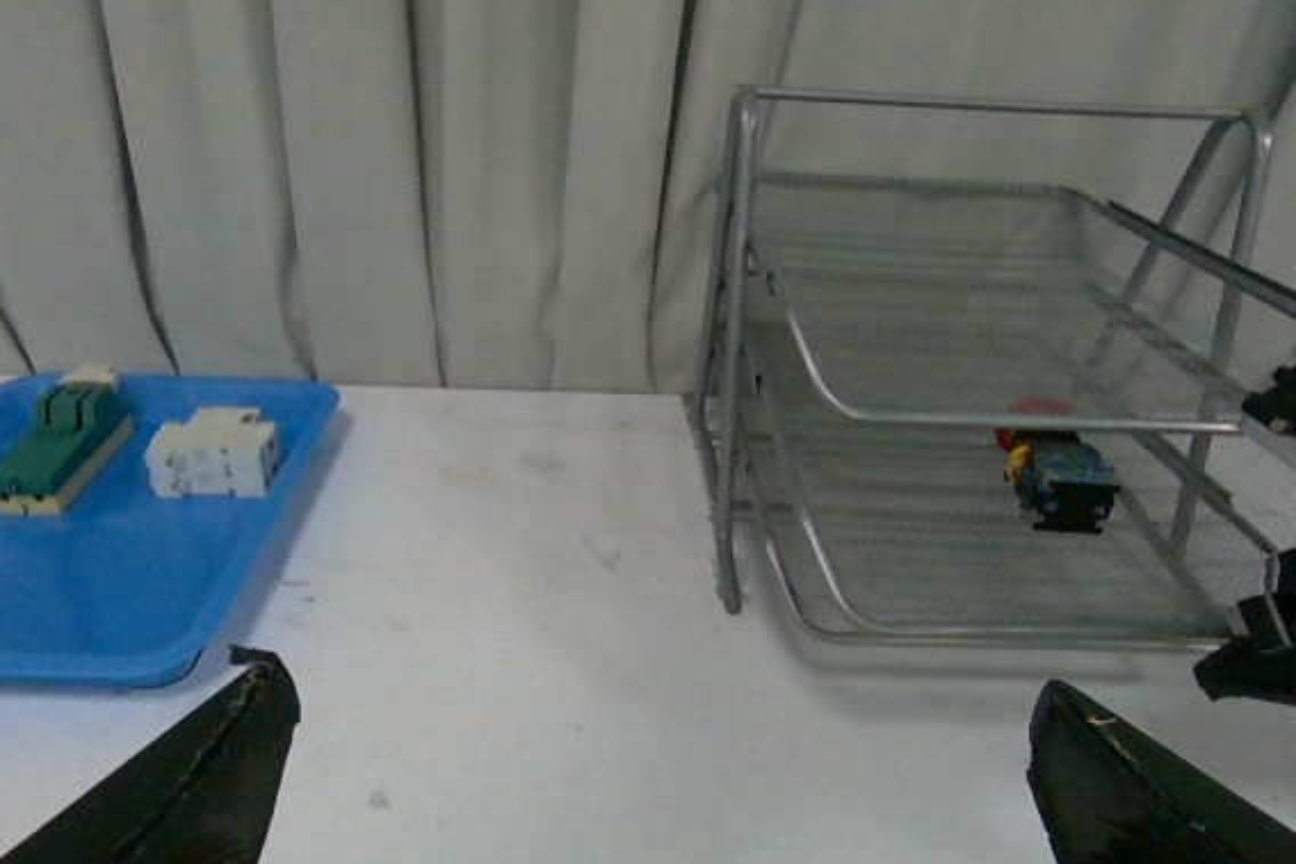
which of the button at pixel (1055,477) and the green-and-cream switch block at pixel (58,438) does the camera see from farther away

the green-and-cream switch block

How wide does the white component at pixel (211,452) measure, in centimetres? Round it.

9 cm

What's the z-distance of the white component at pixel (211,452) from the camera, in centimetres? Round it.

61 cm

